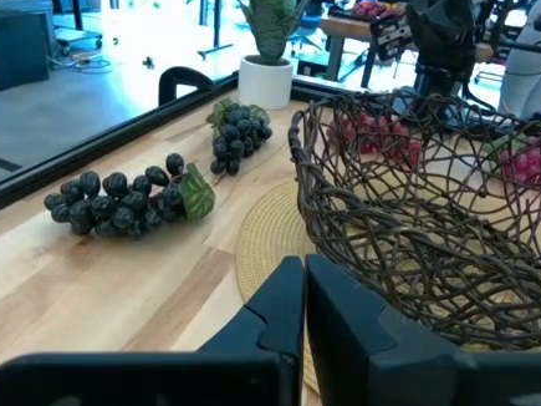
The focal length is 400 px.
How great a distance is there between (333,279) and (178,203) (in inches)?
11.69

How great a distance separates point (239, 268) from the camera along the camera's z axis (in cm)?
34.6

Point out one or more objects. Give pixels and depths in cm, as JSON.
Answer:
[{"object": "basket", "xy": [460, 226], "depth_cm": 42.8}]

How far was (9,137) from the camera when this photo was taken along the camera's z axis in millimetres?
2389

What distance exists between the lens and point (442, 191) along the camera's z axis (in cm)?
46.2

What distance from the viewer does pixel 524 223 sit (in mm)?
428

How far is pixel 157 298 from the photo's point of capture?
30.7cm

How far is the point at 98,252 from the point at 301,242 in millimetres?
183

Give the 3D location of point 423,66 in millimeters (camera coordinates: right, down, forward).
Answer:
(258, -230, 681)

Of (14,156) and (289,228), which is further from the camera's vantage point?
(14,156)

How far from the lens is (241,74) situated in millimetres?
695

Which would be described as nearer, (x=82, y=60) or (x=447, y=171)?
(x=447, y=171)

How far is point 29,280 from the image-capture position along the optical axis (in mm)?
307

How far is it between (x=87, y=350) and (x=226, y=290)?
0.354 ft

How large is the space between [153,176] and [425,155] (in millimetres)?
324

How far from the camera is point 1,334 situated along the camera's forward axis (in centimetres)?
26.4

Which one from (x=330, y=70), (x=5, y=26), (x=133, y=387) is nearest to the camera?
(x=133, y=387)

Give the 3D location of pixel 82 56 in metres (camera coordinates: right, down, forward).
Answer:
(-1.887, -1.469, 3.996)
